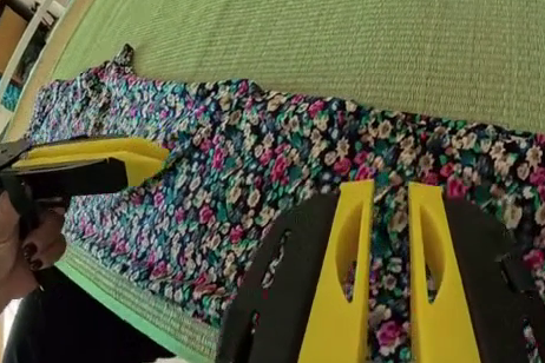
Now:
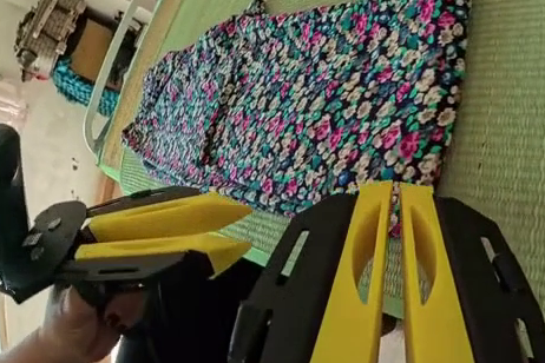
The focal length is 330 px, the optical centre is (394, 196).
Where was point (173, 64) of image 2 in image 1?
[57, 93]
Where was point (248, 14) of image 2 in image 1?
[115, 64]
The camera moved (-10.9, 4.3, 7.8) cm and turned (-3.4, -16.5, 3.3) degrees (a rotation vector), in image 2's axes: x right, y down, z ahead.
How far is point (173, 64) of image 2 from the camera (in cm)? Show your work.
Same point in image 1: (57, 93)
Lens distortion: too large to triangulate
Estimated depth ~ 52.4 cm
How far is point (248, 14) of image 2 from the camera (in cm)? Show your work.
Same point in image 1: (115, 64)
Lens distortion: too large to triangulate
Estimated depth ~ 41.2 cm
